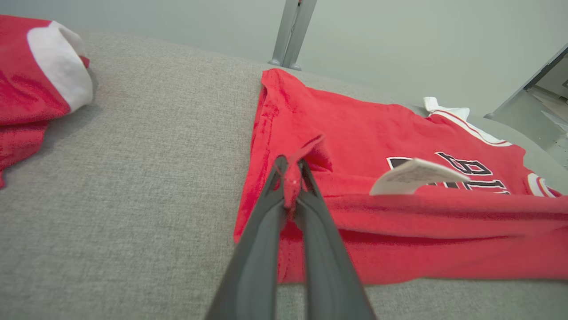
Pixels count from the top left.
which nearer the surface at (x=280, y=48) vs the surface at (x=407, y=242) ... The surface at (x=407, y=242)
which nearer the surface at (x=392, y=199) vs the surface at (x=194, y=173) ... The surface at (x=392, y=199)
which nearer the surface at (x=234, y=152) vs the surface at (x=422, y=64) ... The surface at (x=234, y=152)
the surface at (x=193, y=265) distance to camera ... 12cm
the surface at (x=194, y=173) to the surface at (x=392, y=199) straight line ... 13cm
